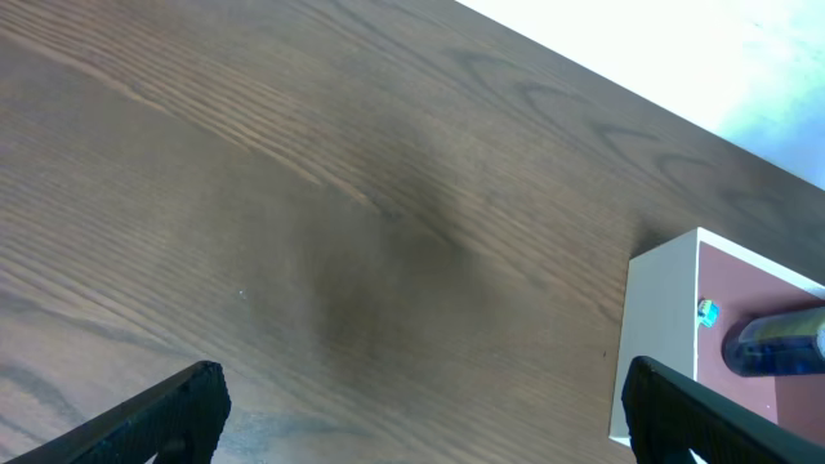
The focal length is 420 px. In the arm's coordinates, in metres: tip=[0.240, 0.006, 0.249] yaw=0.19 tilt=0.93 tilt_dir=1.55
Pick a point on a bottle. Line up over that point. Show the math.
Bottle: pixel (777, 347)
Going straight down, the gripper lands at: (320, 416)
Offset right in the picture ~ 0.386 m
Offset up in the picture ~ 0.059 m
Picture right, in the arm's axes = (cos(yaw), sin(yaw)) = (cos(0.19), sin(0.19)) = (0.982, 0.189)
Picture up, in the arm's axes = (-sin(yaw), cos(yaw)) = (-0.189, 0.982)
Move = offset right * picture right + offset up * picture up = 0.386 * (0.982, 0.189) + 0.059 * (-0.189, 0.982) = (0.368, 0.131) m
New position = tip + move = (0.240, 0.006) + (0.368, 0.131) = (0.608, 0.137) m
Distance to move = sqrt(0.368**2 + 0.131**2) = 0.391 m
Lined up before moving (within 0.02 m)? 0.391 >= 0.02, so no
